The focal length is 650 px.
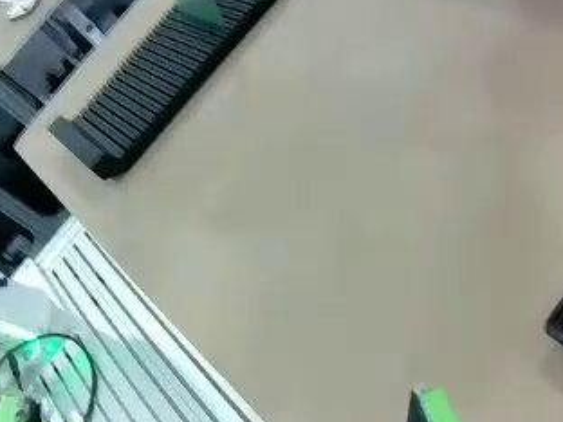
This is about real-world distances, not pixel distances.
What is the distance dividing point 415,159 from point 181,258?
282 mm

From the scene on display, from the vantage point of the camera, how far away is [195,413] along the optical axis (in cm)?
78.8

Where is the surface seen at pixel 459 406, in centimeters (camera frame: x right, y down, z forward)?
(14.3, 15.2, 48.5)

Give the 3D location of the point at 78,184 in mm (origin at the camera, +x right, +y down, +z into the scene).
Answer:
(-290, -38, 899)

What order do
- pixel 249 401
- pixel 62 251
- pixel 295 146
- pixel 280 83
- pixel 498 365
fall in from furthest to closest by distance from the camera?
1. pixel 62 251
2. pixel 280 83
3. pixel 295 146
4. pixel 249 401
5. pixel 498 365

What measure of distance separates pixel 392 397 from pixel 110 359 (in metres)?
0.520

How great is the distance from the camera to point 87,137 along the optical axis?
87.8cm

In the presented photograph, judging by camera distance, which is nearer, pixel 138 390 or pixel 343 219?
pixel 343 219

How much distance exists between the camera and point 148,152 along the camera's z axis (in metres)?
0.855

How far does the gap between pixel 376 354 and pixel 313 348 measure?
63 mm

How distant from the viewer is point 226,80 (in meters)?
0.850

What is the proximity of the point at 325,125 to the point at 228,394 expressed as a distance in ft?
1.135

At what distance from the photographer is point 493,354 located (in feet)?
1.624

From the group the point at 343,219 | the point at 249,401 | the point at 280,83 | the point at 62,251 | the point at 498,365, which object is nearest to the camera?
the point at 498,365

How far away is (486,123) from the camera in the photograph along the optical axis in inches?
24.09

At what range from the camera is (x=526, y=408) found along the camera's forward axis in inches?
18.00

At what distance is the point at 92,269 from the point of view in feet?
3.396

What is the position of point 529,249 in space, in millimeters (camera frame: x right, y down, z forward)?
(211, 32, 525)

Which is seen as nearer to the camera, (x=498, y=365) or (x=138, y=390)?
(x=498, y=365)

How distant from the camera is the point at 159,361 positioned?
86.4cm

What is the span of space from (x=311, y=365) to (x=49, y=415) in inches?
20.71

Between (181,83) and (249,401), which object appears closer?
(249,401)

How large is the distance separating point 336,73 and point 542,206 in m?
0.312
